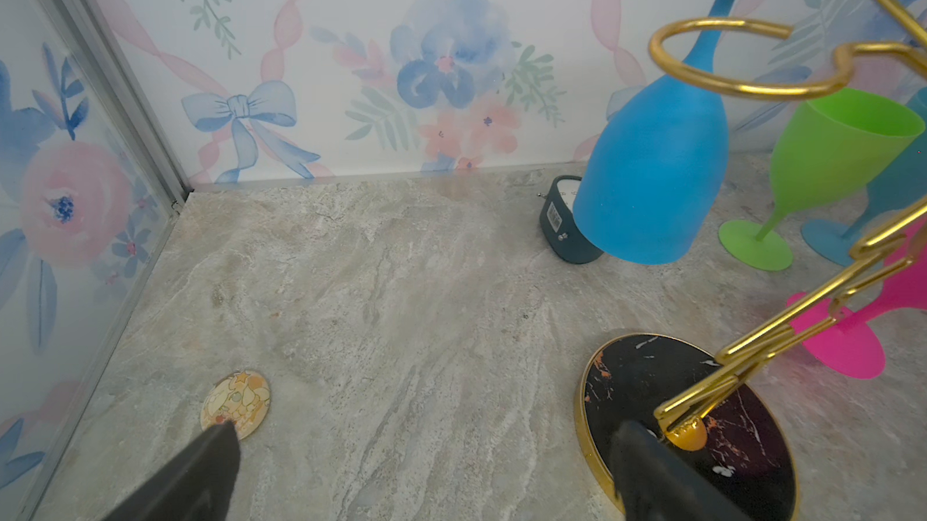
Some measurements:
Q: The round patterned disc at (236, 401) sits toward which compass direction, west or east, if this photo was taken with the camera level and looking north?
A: West.
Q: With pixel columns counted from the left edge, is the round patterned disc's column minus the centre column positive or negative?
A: Negative.
